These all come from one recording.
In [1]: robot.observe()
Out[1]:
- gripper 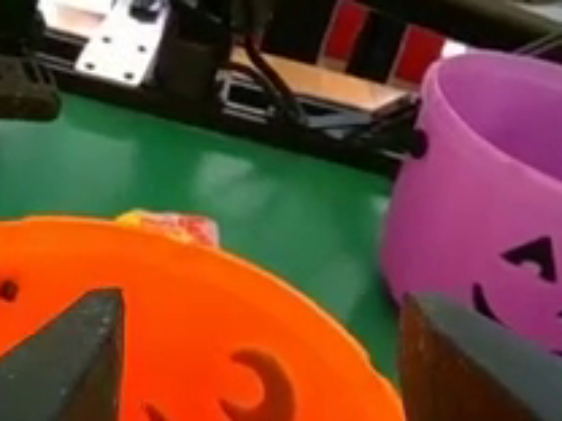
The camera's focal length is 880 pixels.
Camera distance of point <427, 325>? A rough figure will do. roughly 0.10 metres
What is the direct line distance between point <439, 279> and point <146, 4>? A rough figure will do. roughly 0.42 metres
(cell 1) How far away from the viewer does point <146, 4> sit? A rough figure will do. roughly 0.78 metres
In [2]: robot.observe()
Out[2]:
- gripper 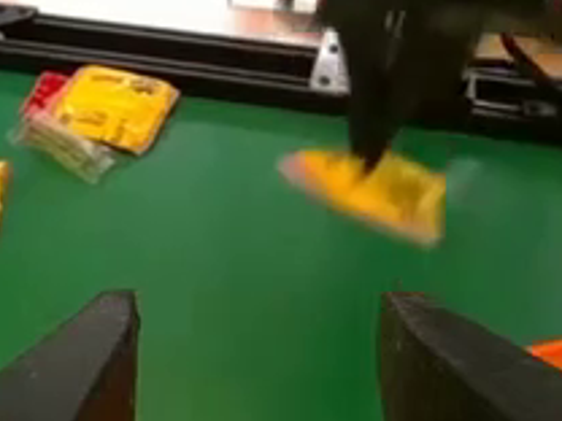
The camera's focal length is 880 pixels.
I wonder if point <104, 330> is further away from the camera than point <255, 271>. nope
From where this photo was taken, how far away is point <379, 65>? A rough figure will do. roughly 0.40 metres
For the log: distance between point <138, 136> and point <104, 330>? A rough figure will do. roughly 0.51 metres
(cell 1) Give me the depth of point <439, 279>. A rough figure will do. roughly 0.49 metres
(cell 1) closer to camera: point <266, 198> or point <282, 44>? point <266, 198>
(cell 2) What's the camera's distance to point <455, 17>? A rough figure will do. roughly 0.38 metres
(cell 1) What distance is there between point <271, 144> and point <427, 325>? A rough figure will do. roughly 0.58 metres
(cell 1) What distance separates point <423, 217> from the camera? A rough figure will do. roughly 0.49 metres
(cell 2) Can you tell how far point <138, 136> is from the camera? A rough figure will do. roughly 0.59 metres
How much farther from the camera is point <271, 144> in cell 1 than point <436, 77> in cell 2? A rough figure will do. 0.27 metres
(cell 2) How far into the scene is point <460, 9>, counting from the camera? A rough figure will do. roughly 0.37 metres
